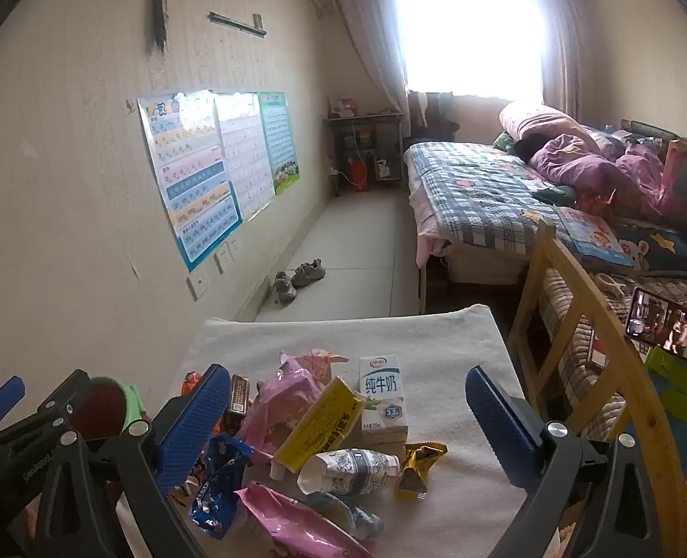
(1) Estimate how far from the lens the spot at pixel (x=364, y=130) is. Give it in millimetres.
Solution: 2518
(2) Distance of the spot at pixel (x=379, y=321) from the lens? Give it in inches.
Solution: 18.9
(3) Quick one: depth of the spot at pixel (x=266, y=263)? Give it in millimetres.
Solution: 1394
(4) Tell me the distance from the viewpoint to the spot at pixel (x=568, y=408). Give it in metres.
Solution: 0.400
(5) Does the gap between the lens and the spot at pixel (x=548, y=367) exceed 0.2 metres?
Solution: yes
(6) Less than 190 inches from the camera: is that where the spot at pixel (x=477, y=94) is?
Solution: yes
